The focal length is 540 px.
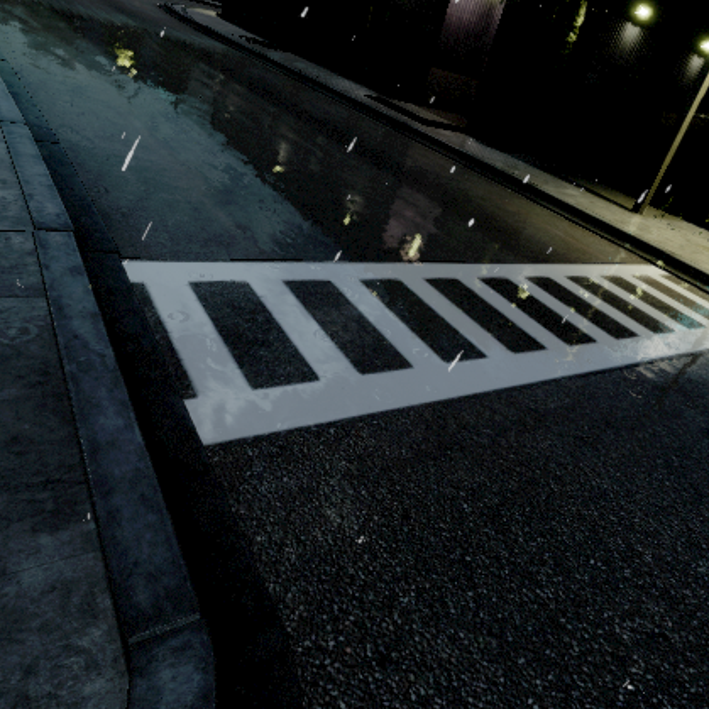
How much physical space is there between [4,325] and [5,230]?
64.8 inches

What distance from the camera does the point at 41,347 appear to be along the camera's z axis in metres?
3.95

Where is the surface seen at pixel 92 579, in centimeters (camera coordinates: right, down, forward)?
(-119, 103, 265)

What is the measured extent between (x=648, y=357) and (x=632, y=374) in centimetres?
80

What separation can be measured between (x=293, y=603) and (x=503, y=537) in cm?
155

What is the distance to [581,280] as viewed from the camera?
359 inches

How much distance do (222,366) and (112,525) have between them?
1.97 meters

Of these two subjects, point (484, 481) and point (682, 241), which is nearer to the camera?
point (484, 481)

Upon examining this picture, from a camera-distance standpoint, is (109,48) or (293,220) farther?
(109,48)

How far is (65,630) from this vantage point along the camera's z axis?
8.01ft

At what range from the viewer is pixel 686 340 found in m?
7.86

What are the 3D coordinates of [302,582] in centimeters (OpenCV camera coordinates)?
(-28, 129, 315)

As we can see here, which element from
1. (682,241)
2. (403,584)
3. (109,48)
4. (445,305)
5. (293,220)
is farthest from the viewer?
(109,48)

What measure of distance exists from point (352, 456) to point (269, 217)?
4.87 metres

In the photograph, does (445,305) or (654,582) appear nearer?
(654,582)

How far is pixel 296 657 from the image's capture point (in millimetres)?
2804

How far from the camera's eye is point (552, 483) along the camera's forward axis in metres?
4.37

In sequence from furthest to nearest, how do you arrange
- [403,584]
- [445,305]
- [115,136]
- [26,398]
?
[115,136], [445,305], [26,398], [403,584]

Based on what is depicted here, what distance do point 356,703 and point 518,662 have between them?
96cm

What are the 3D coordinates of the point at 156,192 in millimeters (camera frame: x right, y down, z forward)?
(-2718, -2269, 7691)

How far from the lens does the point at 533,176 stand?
15.5 m

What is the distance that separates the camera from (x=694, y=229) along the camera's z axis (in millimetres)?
14985

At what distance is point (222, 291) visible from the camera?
5.77 m
